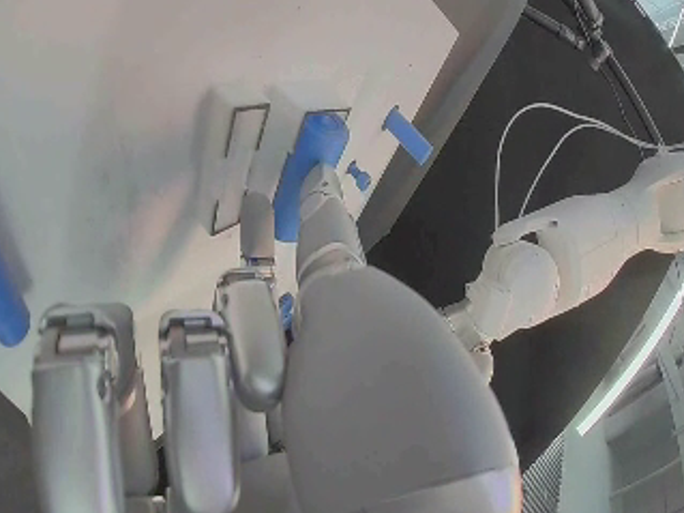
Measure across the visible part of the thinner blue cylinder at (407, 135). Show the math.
Real size ≈ 4.1 cm
Opposite edges: (388, 115), (428, 158)
Size in the image = sqrt((428 - 388)^2 + (158 - 115)^2) = 59 px
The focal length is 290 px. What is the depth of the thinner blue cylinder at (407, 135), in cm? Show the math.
Depth = focal length * real size / size in the image = 290 * 4.1 / 59 = 20.2 cm
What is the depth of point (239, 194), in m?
0.126
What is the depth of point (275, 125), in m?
0.113
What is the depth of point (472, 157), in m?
0.604
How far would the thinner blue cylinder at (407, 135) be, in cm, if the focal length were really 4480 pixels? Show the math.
Depth = focal length * real size / size in the image = 4480 * 4.1 / 59 = 311.3 cm
